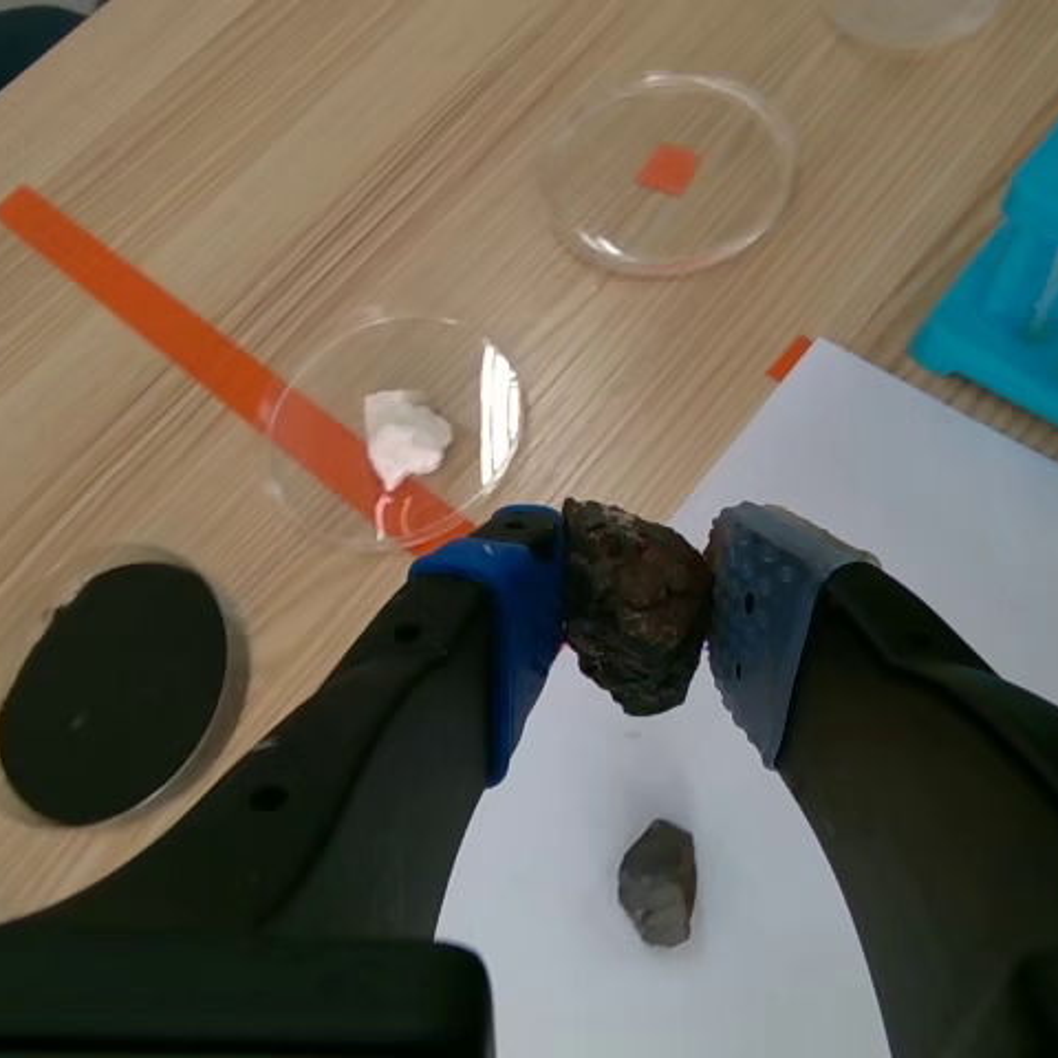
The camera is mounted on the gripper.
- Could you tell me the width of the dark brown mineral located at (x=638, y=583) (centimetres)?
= 2.3
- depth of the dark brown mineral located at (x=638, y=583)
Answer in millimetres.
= 133
